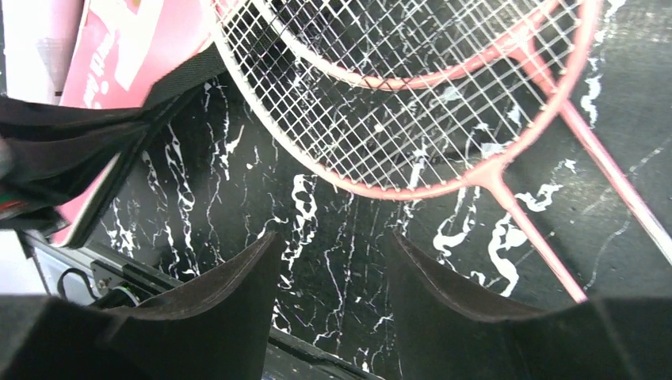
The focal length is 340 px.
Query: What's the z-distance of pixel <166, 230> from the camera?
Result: 42.8 centimetres
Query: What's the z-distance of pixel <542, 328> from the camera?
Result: 4.1 centimetres
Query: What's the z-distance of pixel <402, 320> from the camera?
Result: 11.1 centimetres
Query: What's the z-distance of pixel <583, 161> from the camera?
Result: 20.5 centimetres
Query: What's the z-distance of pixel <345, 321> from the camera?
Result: 34.5 centimetres
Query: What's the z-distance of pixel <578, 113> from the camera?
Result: 18.8 centimetres
